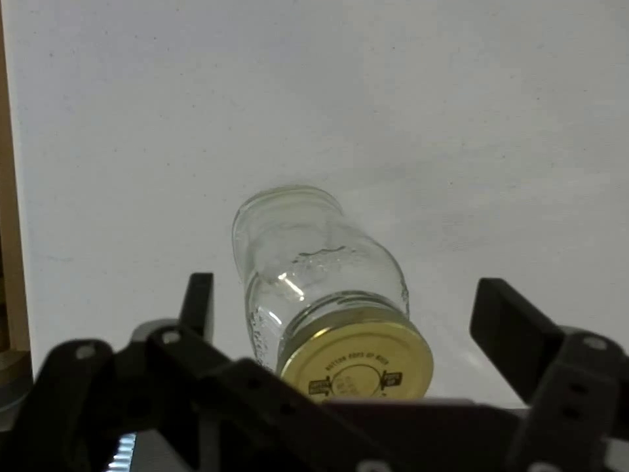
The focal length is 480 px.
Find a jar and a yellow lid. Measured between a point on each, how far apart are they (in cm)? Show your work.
Jar: pixel (335, 338), depth ≈ 18.9 cm
Yellow lid: pixel (359, 354), depth ≈ 19.3 cm
Gap in the image plane ≈ 1.3 cm
Depth gap = 19.3 - 18.9 = 0.4 cm
Straight-line distance = √(gap in the image plane² + depth gap²) = √(1.3² + 0.4²) = 1.4 cm
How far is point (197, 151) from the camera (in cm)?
33.4
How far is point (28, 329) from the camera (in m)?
0.387
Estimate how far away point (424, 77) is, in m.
0.333
